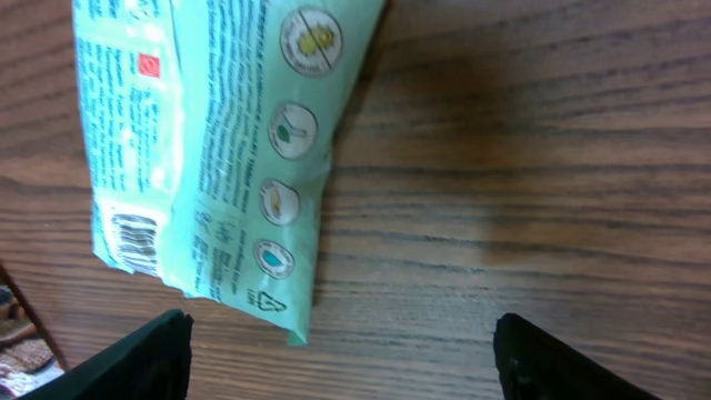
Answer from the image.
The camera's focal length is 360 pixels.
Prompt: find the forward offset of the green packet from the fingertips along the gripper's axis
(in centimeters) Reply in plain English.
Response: Estimated 1.7 cm.

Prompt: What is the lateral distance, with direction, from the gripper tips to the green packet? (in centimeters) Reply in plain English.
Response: Around 3.2 cm to the left.

